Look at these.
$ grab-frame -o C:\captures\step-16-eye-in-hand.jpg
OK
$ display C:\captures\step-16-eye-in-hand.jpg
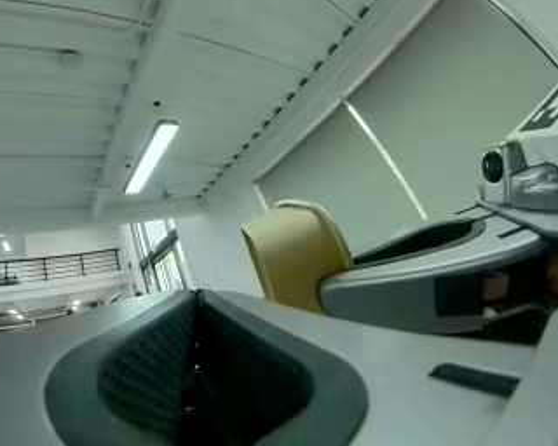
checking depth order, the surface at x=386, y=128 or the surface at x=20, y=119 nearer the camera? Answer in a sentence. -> The surface at x=20, y=119 is the nearer one.
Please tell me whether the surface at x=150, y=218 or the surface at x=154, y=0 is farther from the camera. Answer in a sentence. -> I'd go with the surface at x=150, y=218.
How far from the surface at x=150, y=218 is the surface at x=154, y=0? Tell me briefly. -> Straight line: 3.51 m.
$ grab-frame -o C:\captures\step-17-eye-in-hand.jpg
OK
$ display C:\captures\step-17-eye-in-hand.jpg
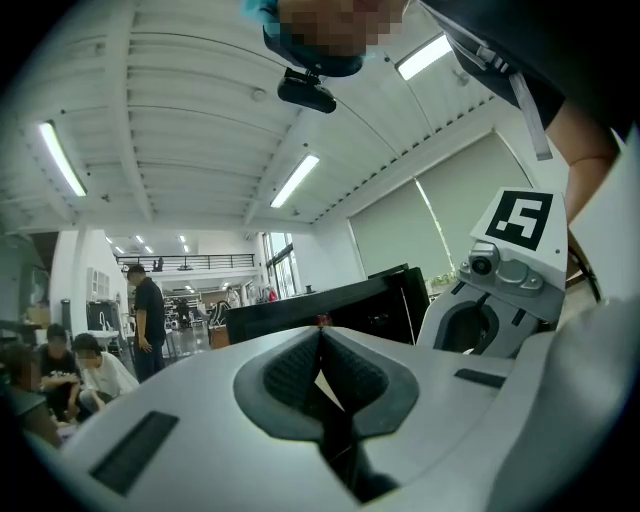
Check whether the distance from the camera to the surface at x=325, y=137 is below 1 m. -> No
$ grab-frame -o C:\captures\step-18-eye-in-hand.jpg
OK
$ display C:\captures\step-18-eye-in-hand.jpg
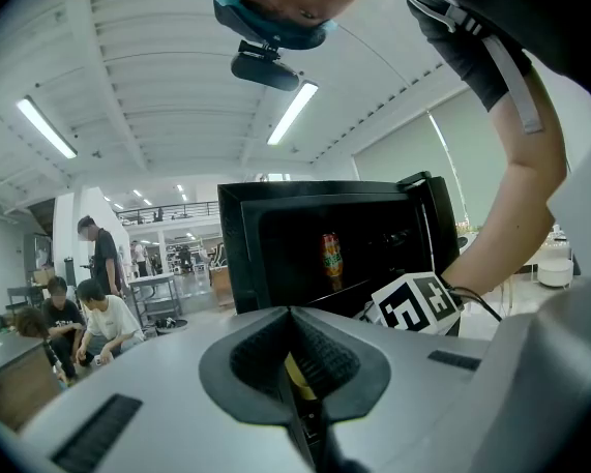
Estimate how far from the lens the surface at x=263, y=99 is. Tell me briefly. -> Depth: 1.90 m.
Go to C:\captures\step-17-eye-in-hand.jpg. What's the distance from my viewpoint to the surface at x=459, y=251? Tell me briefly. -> Looks like 2.31 m.
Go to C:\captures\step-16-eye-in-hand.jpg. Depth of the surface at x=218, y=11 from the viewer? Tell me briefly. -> Around 1.70 m.
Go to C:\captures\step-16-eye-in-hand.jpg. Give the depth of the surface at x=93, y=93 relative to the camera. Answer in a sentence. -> The depth is 1.88 m.
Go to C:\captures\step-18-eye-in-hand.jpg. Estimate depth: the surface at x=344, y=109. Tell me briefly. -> 2.42 m from the camera.
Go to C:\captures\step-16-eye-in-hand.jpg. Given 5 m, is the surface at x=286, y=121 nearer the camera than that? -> Yes
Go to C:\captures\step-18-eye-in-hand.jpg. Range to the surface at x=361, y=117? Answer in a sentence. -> I'd estimate 2.66 m.
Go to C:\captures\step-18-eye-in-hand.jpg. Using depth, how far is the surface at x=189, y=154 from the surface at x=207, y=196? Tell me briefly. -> Straight line: 1.54 m.
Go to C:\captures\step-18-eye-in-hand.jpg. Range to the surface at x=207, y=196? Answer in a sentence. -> It's about 4.20 m away.
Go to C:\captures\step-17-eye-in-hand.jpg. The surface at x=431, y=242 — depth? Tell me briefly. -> About 2.64 m from the camera.
